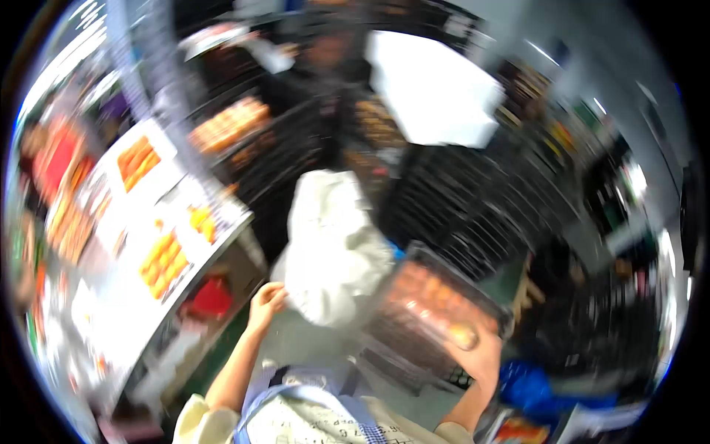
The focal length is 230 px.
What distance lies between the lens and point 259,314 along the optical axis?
0.416 meters

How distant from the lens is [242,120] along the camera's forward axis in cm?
68.1

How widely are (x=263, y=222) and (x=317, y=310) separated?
0.465 metres

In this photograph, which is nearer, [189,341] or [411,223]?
[189,341]

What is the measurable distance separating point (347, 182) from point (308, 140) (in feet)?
0.853

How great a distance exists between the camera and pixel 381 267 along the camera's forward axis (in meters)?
0.798

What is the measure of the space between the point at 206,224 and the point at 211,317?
587 mm

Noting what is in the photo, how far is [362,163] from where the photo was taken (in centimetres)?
105.3

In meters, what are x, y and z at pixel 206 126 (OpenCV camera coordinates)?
(-0.508, -0.327, 0.627)

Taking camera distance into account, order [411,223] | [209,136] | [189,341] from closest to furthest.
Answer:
[209,136], [189,341], [411,223]

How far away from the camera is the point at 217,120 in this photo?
0.650 meters

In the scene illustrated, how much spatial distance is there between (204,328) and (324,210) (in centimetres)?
85.4

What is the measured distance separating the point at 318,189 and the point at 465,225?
2.264 ft

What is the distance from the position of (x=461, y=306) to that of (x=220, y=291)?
99.5cm

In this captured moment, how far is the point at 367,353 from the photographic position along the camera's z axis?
75.2 centimetres

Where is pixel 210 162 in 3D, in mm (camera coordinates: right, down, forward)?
(-458, -186, 619)

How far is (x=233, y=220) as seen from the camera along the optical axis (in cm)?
62.9

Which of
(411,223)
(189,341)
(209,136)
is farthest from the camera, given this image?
(411,223)

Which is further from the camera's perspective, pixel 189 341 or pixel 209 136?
pixel 189 341

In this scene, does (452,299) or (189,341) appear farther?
(189,341)

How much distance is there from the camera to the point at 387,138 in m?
0.888

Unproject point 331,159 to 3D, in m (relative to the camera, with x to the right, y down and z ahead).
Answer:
(-0.099, -0.294, 1.084)

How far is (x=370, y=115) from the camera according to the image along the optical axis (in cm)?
87.2
